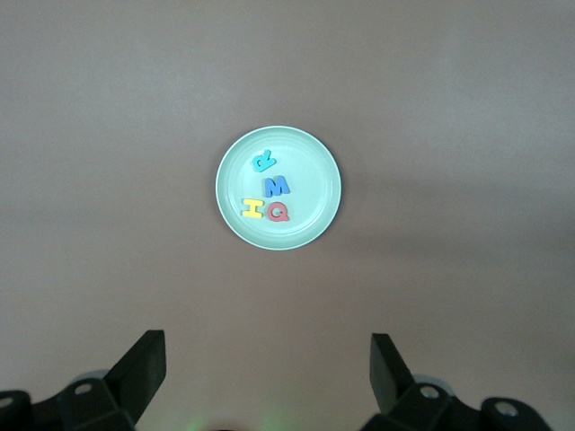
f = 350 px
Q: Where do I need to move, side to side and up and down, to be pointing at the mint green plate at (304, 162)? Answer in a sentence.
A: Shift 3.2 centimetres right and 11.9 centimetres up.
Q: From the tips of the fingers, how far forward along the approach axis is the mint green plate? Tell me briefly.
A: 41.5 centimetres.
